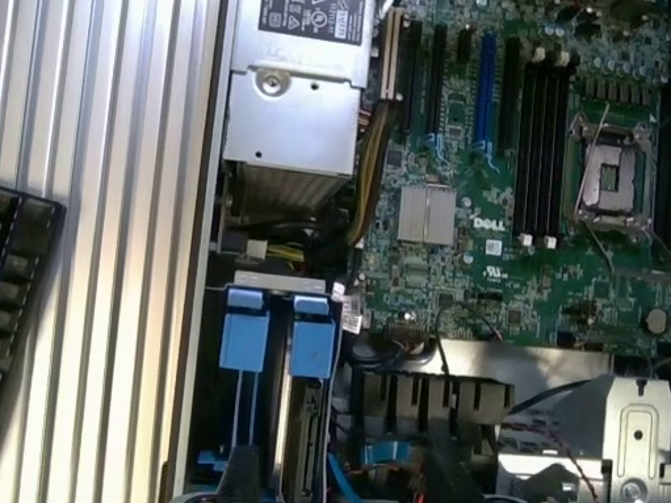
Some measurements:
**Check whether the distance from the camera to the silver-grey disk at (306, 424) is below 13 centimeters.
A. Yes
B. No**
B

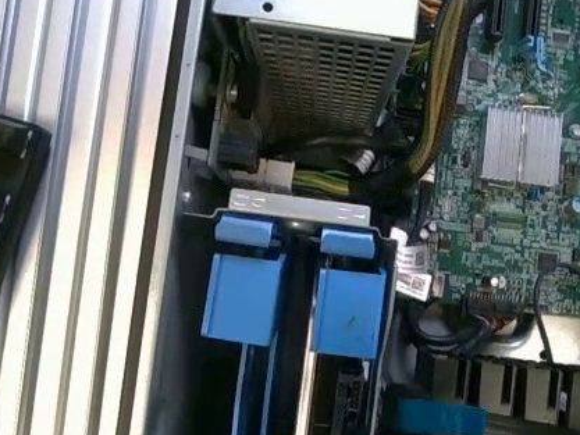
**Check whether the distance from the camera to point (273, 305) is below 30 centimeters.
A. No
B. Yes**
B

